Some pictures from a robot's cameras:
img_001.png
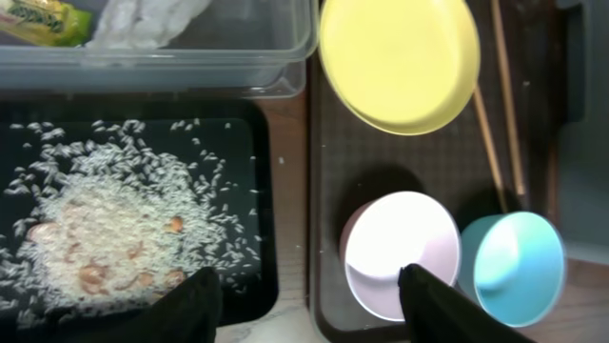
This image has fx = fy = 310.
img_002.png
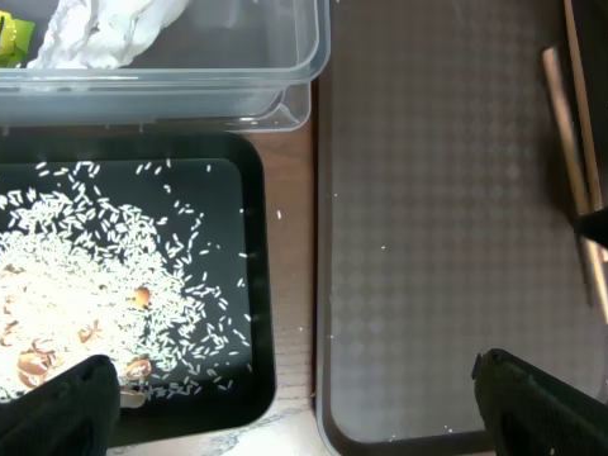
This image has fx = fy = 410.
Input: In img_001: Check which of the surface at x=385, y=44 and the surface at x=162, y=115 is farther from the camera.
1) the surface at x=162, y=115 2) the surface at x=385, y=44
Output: 2) the surface at x=385, y=44
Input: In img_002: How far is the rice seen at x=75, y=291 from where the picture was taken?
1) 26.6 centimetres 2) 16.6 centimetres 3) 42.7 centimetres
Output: 1) 26.6 centimetres
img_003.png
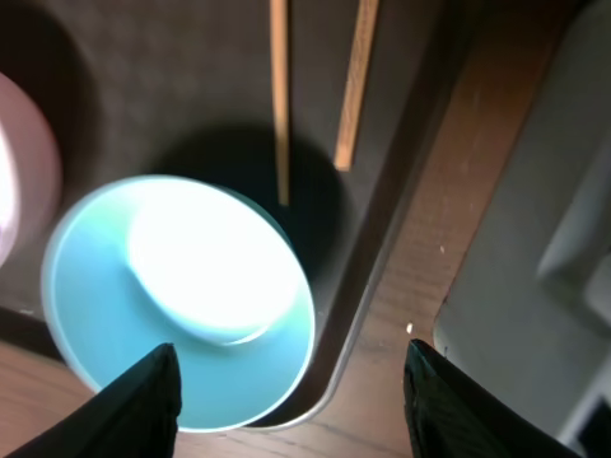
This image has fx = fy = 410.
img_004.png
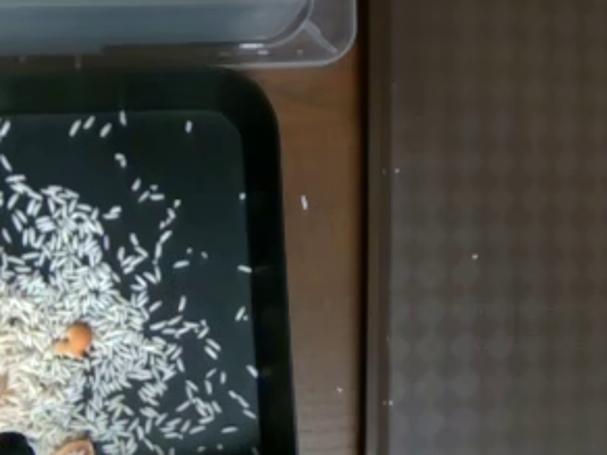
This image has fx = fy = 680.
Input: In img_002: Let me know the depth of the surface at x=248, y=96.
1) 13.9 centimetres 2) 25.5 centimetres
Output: 2) 25.5 centimetres
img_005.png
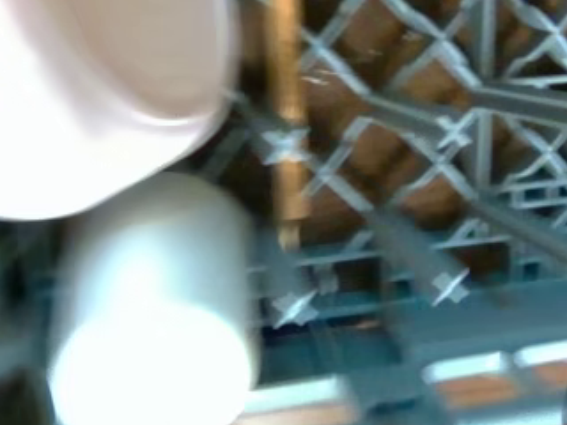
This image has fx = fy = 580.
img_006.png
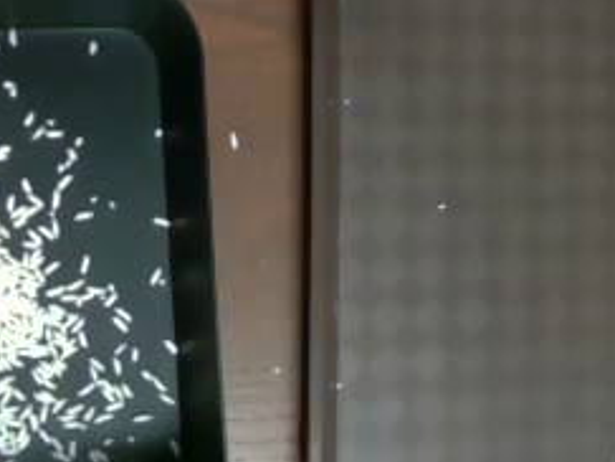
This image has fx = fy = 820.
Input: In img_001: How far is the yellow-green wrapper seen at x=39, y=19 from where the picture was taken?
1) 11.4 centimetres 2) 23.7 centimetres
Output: 2) 23.7 centimetres
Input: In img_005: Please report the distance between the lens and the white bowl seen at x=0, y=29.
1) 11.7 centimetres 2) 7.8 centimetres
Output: 1) 11.7 centimetres
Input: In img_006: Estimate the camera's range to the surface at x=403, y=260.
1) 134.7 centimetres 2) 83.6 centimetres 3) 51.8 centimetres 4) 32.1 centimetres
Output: 4) 32.1 centimetres
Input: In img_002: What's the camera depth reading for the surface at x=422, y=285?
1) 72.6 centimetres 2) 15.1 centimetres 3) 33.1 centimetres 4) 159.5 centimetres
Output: 3) 33.1 centimetres
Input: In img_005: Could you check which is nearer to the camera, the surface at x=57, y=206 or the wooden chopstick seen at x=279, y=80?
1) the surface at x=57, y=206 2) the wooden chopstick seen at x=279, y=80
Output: 1) the surface at x=57, y=206
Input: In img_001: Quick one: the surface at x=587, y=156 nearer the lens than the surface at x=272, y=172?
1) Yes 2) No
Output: 2) No
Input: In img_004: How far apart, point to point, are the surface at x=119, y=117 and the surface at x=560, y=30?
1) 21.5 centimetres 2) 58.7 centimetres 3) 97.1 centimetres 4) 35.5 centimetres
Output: 1) 21.5 centimetres
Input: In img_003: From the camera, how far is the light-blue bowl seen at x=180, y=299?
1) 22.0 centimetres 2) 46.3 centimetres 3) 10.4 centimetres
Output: 1) 22.0 centimetres
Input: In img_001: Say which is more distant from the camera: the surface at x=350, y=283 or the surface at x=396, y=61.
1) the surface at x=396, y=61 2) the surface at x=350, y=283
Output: 1) the surface at x=396, y=61
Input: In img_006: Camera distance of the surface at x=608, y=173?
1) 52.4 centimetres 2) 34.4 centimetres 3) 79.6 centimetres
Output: 2) 34.4 centimetres
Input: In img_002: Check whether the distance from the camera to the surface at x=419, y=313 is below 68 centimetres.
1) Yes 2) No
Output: 1) Yes
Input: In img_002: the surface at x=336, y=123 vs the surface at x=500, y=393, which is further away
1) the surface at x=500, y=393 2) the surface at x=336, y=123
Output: 2) the surface at x=336, y=123
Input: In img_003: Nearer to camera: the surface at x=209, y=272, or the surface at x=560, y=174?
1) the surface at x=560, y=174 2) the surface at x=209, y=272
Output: 1) the surface at x=560, y=174
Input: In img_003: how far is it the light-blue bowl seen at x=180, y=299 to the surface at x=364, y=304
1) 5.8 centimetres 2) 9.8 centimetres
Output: 2) 9.8 centimetres
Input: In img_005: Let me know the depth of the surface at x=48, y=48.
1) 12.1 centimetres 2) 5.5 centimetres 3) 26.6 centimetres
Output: 1) 12.1 centimetres
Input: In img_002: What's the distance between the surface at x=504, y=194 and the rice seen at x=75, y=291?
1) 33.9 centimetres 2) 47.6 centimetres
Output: 1) 33.9 centimetres
